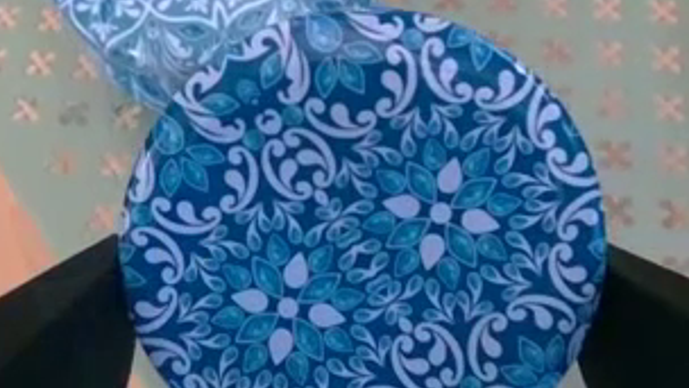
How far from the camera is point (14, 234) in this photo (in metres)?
0.289

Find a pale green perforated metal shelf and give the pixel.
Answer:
(658, 37)

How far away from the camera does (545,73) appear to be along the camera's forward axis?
15.4cm

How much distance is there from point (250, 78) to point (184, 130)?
0.010 m

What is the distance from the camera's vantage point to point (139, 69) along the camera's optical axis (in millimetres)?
131

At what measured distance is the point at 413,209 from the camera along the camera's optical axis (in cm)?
9.0

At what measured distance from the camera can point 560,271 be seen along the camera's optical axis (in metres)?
0.091

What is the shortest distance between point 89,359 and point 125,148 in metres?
0.075

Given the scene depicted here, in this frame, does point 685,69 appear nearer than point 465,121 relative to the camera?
No

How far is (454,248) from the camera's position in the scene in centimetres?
9.1

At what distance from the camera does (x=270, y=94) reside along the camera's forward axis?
0.087 meters

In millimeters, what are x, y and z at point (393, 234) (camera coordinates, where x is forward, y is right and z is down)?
(91, 6, 5)

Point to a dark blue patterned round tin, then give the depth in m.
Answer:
(363, 243), 0.091 m

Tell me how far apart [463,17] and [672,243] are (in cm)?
6.1

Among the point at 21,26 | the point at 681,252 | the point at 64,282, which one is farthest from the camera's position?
the point at 21,26

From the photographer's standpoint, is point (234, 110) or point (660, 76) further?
point (660, 76)

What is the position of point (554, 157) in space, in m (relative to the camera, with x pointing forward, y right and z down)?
(0.089, 0.025, -0.004)

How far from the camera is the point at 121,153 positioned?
0.500 feet
